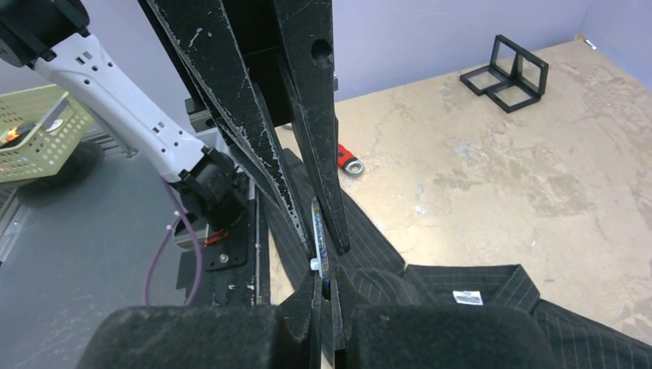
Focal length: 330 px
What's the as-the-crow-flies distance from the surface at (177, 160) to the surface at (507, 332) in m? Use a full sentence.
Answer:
The vector from the surface at (177, 160) to the surface at (507, 332) has a length of 0.486 m.
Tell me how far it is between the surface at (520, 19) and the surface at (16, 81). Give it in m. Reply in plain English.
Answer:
Straight-line distance, the surface at (520, 19) to the surface at (16, 81): 1.073 m.
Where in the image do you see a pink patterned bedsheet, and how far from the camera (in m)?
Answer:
There isn't a pink patterned bedsheet in this view.
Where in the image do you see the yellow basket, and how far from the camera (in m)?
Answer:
(34, 131), 0.625 m
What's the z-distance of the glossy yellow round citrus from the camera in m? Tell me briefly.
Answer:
I can't spot any glossy yellow round citrus.
